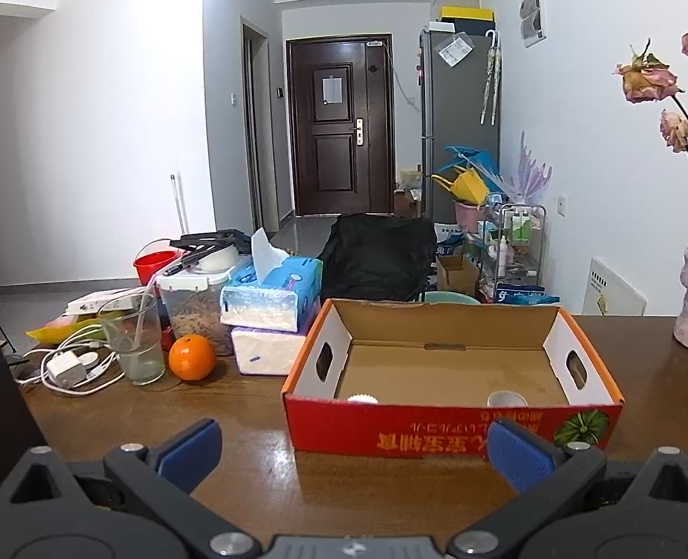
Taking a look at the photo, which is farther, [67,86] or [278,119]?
[278,119]

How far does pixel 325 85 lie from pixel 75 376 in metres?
4.554

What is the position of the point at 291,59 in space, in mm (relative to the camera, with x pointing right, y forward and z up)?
(-607, 4309, 2532)

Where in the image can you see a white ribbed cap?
(362, 399)

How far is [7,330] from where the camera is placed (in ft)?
7.765

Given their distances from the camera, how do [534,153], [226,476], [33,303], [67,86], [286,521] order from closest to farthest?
[286,521] < [226,476] < [534,153] < [67,86] < [33,303]

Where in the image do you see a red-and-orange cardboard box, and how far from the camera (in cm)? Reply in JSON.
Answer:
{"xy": [446, 435], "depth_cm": 35.7}

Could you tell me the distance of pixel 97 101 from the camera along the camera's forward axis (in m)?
2.484

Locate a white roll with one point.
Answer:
[505, 397]

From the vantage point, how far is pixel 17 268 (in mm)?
3064

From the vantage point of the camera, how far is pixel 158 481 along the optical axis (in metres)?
0.074

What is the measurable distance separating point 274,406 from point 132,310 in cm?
29.1

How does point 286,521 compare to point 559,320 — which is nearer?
point 286,521

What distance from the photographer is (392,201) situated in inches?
188.72

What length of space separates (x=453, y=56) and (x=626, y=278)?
216.6 cm

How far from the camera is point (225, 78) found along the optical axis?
279.8cm

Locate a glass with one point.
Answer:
(135, 344)

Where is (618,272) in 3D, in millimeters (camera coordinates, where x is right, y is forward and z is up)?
(970, 1257, 45)

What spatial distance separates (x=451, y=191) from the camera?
272.9 centimetres

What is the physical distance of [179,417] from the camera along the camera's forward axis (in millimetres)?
450

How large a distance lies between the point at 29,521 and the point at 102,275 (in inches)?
137.73
